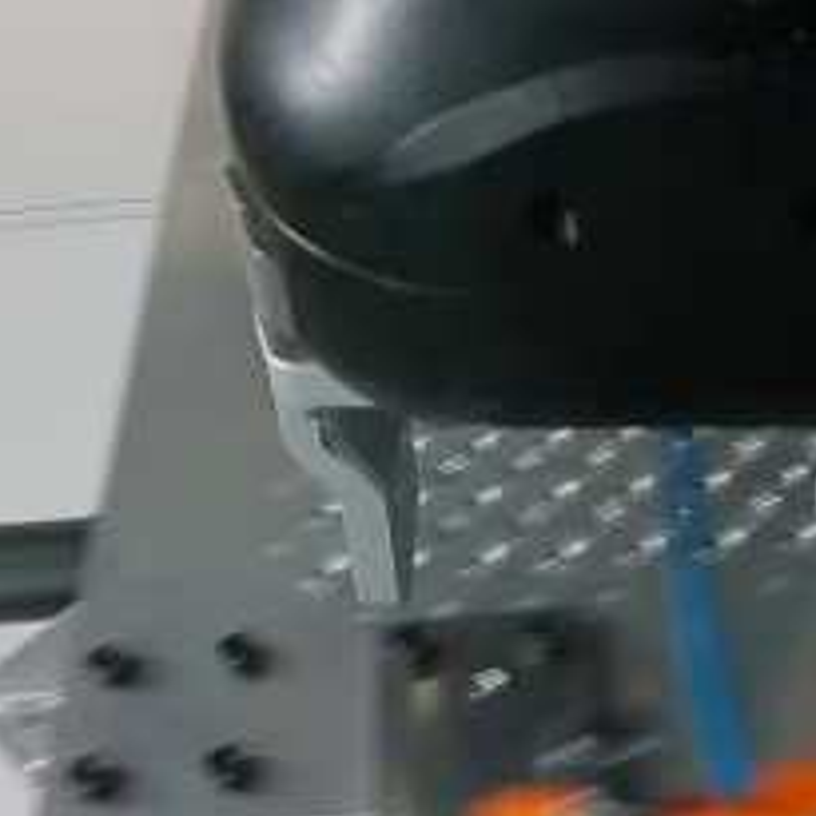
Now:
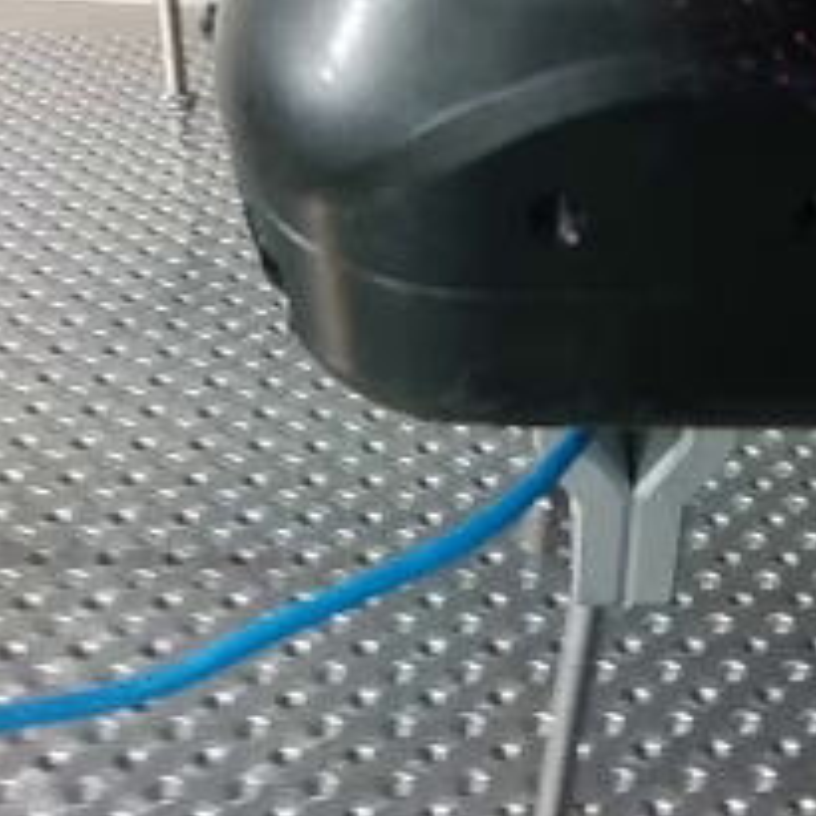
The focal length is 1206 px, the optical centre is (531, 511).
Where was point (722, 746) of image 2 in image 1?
out of view
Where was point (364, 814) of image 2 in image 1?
out of view
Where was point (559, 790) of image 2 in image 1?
out of view
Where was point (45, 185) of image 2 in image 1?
out of view
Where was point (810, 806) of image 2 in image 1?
out of view
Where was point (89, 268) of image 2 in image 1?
out of view
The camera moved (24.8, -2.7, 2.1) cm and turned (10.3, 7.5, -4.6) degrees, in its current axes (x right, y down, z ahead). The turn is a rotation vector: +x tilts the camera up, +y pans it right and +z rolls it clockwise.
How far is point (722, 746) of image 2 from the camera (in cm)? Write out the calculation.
Match in image 1: out of view, so can't triangulate
Depth ~ 34.4 cm
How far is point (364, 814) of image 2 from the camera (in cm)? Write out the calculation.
Match in image 1: out of view, so can't triangulate
Depth ~ 31.7 cm
